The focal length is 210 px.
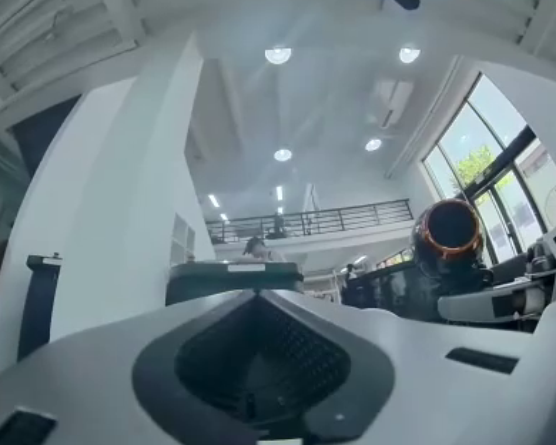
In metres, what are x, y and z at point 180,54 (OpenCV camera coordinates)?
(-0.474, -0.804, 0.783)

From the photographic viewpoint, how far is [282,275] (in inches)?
30.70

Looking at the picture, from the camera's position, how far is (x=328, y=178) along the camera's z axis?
7.12m

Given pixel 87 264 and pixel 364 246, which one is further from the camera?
pixel 364 246

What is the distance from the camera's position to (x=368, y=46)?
1142 mm

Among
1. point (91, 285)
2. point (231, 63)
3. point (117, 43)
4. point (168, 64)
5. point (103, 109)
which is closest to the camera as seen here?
point (91, 285)

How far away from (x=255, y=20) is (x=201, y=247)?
10.132 feet

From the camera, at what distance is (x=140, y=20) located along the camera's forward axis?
3.005 feet

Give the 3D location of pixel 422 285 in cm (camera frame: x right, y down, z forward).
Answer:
(72.0, 33.6, 97.9)

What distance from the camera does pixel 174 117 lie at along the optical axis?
74.4 centimetres

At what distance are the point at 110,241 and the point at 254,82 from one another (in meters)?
5.29

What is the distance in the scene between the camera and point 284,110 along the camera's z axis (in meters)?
5.16

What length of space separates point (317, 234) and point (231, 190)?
3106mm

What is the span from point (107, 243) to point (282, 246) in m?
6.30

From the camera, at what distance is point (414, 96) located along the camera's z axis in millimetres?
4568

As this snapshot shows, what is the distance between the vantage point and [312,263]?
749.8 cm

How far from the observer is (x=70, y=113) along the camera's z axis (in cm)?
101.6

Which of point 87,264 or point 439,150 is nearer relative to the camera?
point 87,264

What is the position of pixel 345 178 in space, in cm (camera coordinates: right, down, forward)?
(240.2, -148.5, 729.8)

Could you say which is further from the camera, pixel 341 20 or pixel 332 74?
pixel 332 74

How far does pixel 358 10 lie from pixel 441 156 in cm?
637.2

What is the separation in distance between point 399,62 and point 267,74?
319.0cm

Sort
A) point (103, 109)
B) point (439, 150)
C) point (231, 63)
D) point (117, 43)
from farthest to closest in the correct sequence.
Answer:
point (439, 150) → point (231, 63) → point (103, 109) → point (117, 43)
